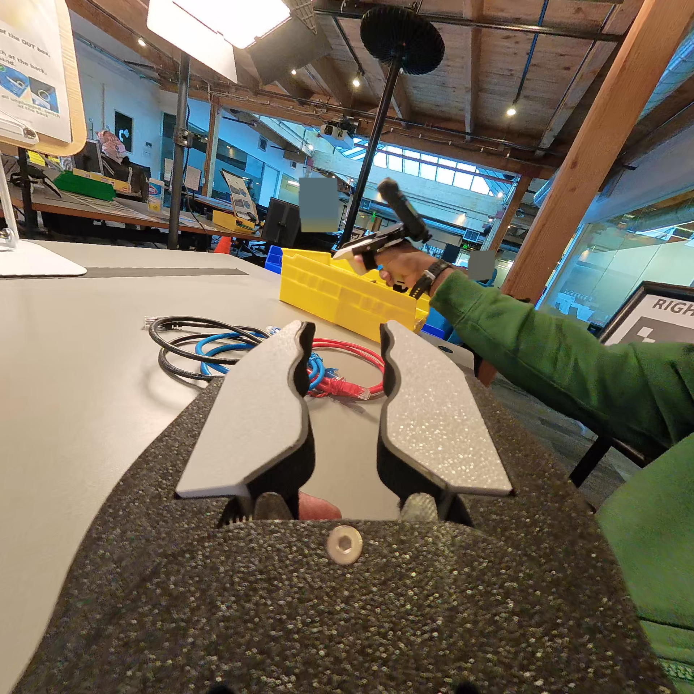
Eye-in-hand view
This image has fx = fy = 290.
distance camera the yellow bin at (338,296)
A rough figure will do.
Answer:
Maybe 55 cm.
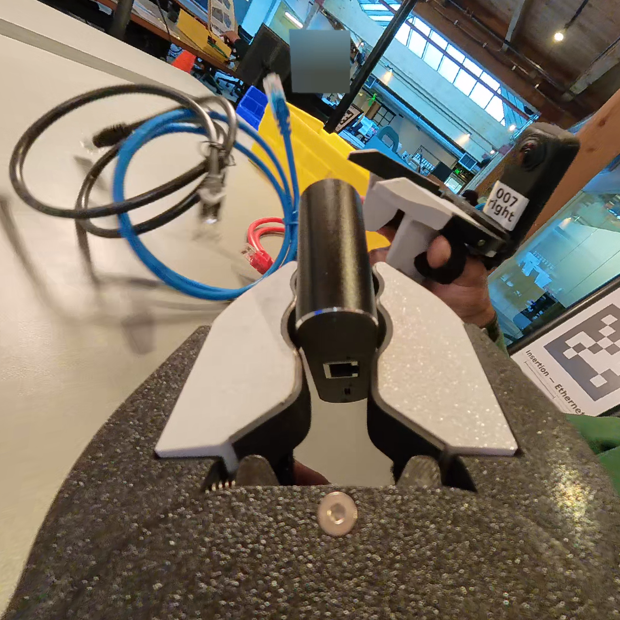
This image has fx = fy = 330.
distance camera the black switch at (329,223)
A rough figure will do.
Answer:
Maybe 10 cm.
